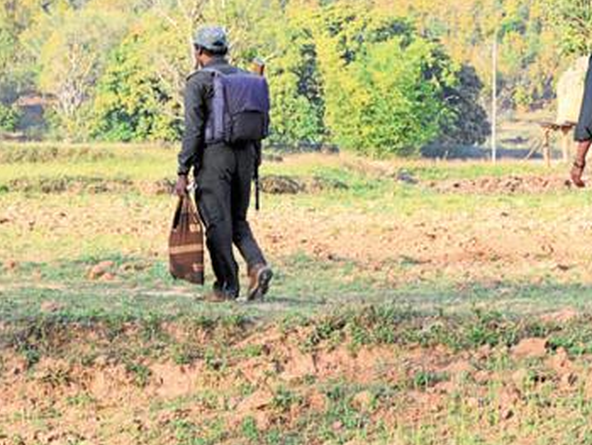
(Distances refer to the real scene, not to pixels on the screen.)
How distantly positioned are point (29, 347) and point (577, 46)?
20064 mm

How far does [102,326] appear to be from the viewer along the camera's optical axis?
966 cm

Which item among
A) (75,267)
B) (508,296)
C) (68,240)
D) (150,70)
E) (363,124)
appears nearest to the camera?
(508,296)

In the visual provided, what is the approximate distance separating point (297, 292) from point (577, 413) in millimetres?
4557

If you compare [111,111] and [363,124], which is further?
[111,111]

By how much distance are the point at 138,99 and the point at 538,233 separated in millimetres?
44177

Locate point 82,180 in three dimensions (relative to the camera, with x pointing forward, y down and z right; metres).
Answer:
(27.24, -0.72, -3.69)

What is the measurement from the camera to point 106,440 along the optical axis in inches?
324

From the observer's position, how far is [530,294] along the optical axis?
12.0 m

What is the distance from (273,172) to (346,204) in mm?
7128

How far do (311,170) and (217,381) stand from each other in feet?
73.4

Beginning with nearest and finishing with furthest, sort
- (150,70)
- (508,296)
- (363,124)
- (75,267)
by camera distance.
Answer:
(508,296) → (75,267) → (363,124) → (150,70)

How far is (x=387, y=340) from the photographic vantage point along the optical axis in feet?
30.3

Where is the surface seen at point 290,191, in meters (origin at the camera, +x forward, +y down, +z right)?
(25.84, -0.52, -0.08)

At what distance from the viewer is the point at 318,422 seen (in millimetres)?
8173

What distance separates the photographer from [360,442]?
25.7ft

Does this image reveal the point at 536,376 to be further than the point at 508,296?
No

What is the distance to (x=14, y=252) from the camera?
15625 millimetres

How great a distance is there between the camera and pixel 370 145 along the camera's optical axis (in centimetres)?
4856

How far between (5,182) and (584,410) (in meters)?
19.8

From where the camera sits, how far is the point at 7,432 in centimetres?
840

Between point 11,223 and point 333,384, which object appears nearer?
point 333,384

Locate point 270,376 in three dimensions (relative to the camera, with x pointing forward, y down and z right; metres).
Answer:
(8.86, 0.87, -0.14)
